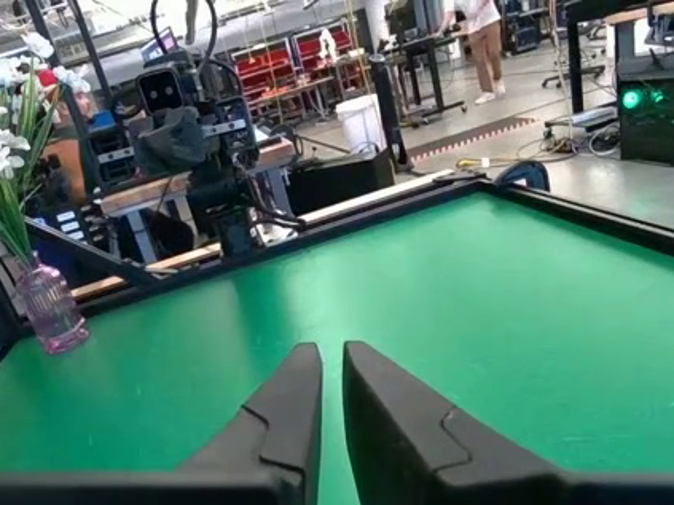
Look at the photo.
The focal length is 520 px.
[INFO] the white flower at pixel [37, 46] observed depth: 63.9cm.
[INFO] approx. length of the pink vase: 11.1cm.
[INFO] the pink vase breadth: 5.6cm.
